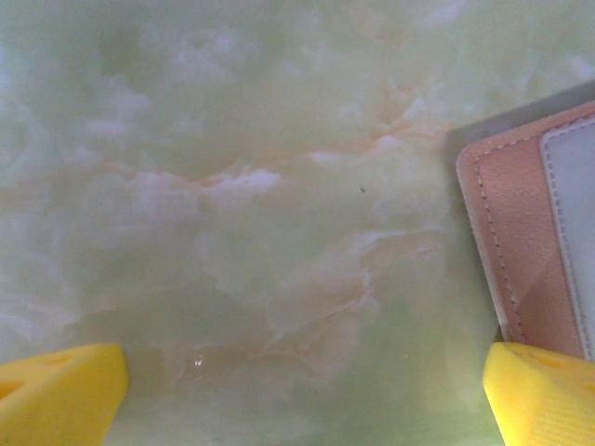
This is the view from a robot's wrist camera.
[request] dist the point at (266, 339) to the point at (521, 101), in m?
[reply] That's roughly 0.085 m.
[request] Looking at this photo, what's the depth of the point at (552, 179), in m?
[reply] Somewhere near 0.088 m.
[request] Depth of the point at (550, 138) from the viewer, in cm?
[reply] Maybe 8.6 cm.
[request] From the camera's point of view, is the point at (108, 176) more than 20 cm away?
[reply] no
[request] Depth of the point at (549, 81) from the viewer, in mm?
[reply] Approximately 85 mm.
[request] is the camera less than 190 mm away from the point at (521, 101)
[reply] yes
